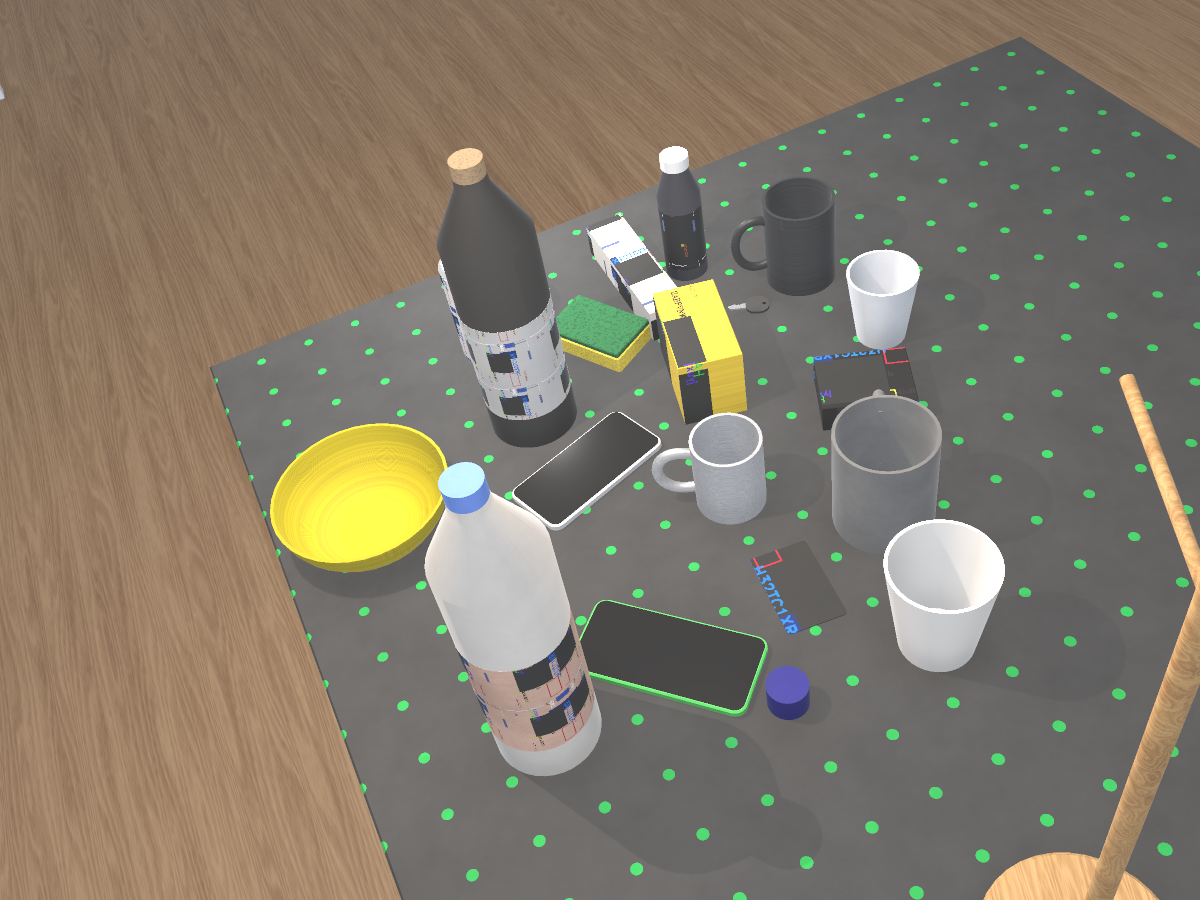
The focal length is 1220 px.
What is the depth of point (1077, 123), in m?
1.44
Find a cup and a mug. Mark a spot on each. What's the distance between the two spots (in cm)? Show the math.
Cup: at (941, 582), depth: about 99.6 cm
Mug: at (883, 447), depth: about 109.0 cm
Gap in the image plane: about 11.3 cm
Depth gap = 109.0 - 99.6 = 9.4 cm
Distance = sqrt(gap in the image plane^2 + depth gap^2) = sqrt(11.3^2 + 9.4^2) = 14.7 cm
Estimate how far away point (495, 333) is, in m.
1.10
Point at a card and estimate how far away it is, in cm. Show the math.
Location: (797, 587)
Opposite edges: (771, 600), (823, 573)
Span in the image = sqrt((823 - 771)^2 + (600 - 573)^2) = 59 px
True span: about 5.2 cm
Depth = focal length * true span / span in the image = 1220 * 5.2 / 59 = 107.5 cm
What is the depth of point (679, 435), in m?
1.20
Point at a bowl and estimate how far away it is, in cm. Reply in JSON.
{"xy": [360, 497], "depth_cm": 119.6}
